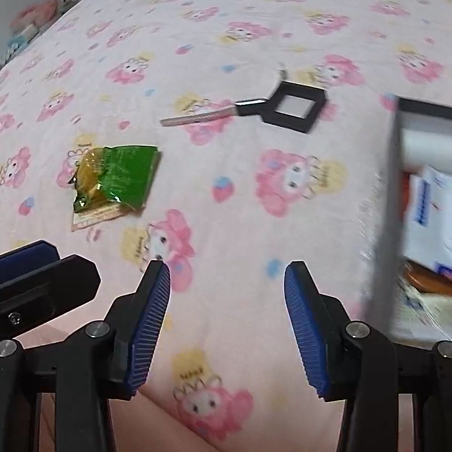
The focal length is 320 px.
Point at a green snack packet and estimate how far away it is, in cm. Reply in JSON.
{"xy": [116, 184], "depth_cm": 35.7}
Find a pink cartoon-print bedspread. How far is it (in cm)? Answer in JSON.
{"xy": [282, 2], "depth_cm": 60.6}
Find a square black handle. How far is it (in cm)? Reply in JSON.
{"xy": [282, 109], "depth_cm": 41.7}
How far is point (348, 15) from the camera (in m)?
0.529
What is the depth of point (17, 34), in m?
1.668
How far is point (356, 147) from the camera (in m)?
0.349
